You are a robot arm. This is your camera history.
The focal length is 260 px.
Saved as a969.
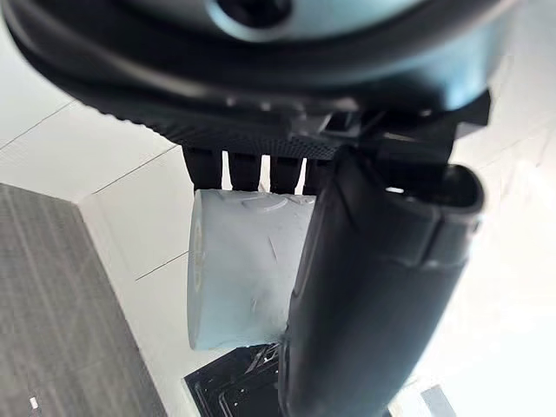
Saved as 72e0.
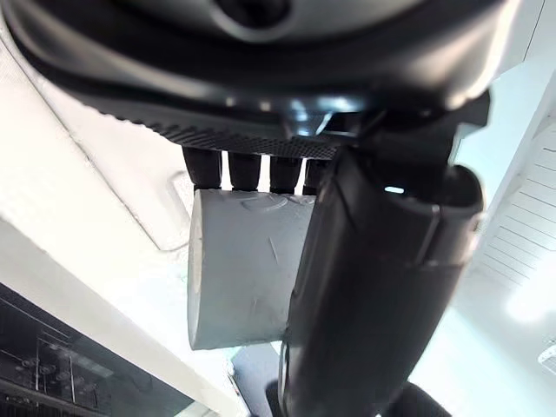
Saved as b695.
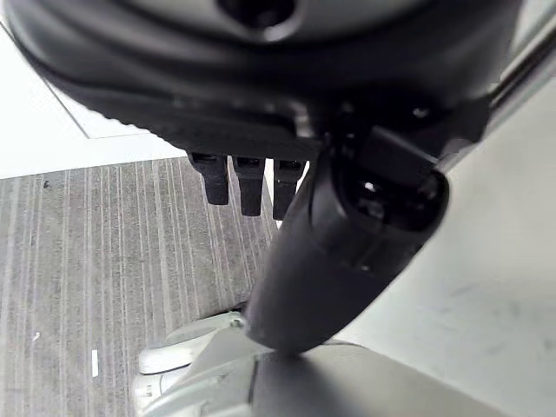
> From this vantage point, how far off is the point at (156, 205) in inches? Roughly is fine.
27 inches
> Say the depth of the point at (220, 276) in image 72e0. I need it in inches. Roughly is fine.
4 inches
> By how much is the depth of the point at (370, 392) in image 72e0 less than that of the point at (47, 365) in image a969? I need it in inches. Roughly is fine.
27 inches
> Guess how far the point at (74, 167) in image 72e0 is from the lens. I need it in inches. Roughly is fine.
23 inches
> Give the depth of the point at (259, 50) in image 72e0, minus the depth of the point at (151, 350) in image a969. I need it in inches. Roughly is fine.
-40 inches
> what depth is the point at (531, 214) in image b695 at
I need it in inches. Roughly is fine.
4 inches
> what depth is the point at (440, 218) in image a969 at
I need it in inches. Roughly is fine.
2 inches
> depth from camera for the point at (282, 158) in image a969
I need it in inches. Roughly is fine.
5 inches
